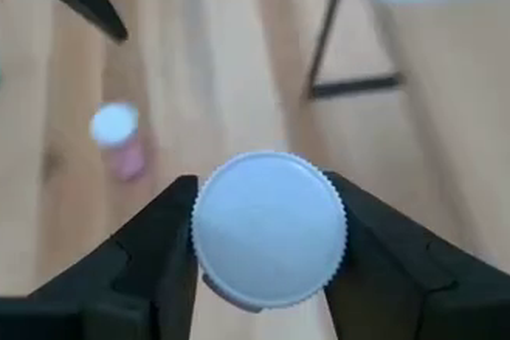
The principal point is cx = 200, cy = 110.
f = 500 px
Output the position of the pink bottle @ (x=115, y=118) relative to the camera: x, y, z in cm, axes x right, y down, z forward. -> (-5.4, 0.5, 29.9)
